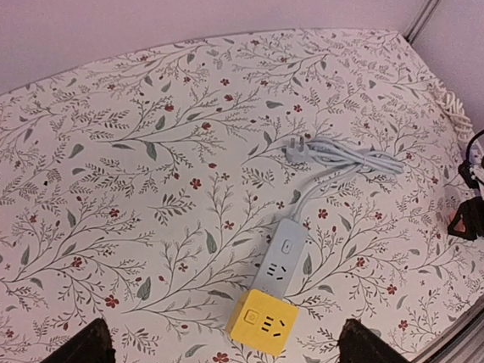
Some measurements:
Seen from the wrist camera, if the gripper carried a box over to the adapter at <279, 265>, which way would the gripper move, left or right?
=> right
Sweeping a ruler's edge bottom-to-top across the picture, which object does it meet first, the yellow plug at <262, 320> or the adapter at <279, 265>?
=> the yellow plug
